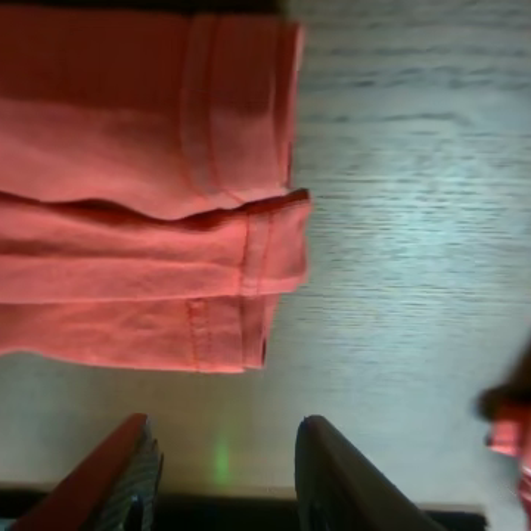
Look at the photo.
How far does the red cloth at (27, 198) sit to either side of the jaws?
1) 6 cm to the right
2) 6 cm to the left
Answer: 2) 6 cm to the left
Suppose you drive the end effector forward by 4 cm. Would you still come up short of the red cloth at (27, 198)?
1) Yes
2) No
Answer: 1) Yes
Camera frame question: should the TCP go up or down to point at the red cloth at (27, 198)?
1) down
2) up
Answer: 2) up
